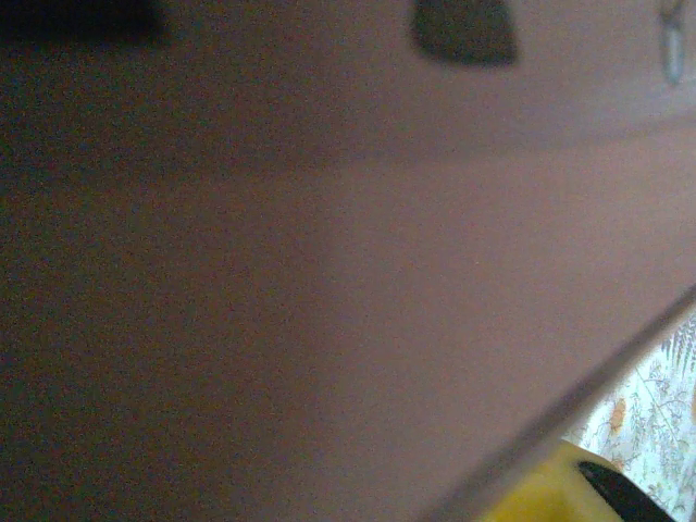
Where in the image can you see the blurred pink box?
(326, 272)

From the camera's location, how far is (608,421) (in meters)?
0.24

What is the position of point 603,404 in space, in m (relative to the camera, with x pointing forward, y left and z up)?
(0.234, -0.140, -0.079)

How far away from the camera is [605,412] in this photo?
23.5cm

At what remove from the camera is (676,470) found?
32.8cm

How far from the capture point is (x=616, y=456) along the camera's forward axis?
25.0 cm

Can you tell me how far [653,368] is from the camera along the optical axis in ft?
0.92

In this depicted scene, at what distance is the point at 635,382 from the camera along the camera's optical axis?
0.26 m

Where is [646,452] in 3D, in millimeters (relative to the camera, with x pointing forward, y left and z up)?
(283, -199, -129)

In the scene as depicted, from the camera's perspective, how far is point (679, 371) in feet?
1.04

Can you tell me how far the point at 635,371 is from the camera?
0.860ft
